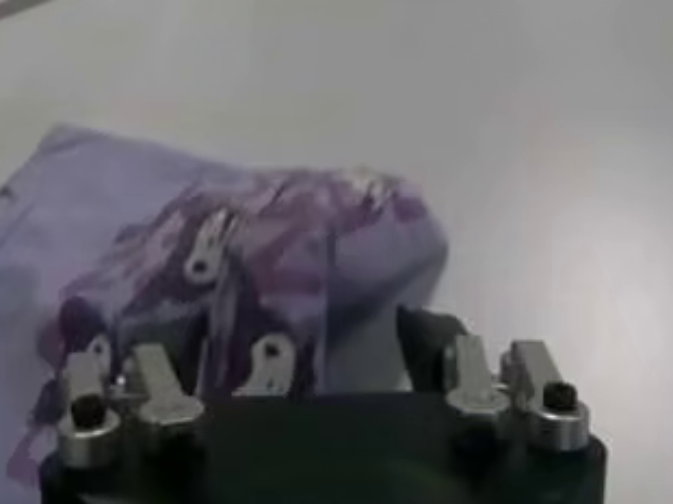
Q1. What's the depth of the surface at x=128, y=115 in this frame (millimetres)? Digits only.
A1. 450

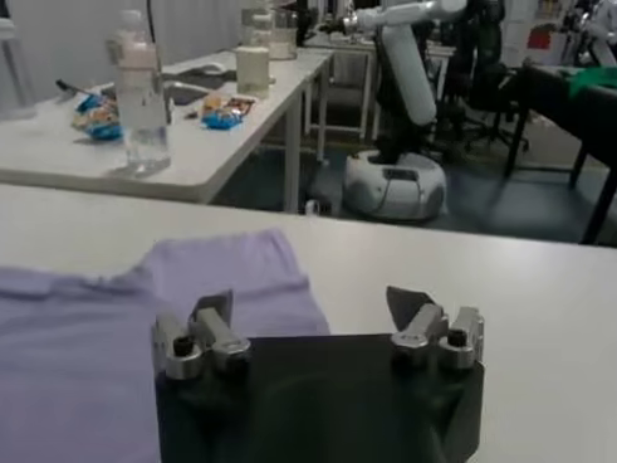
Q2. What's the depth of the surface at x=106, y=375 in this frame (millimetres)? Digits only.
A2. 320

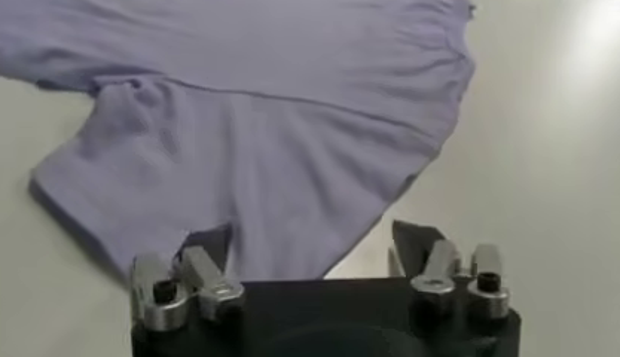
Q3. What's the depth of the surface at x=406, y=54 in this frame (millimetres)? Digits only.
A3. 393

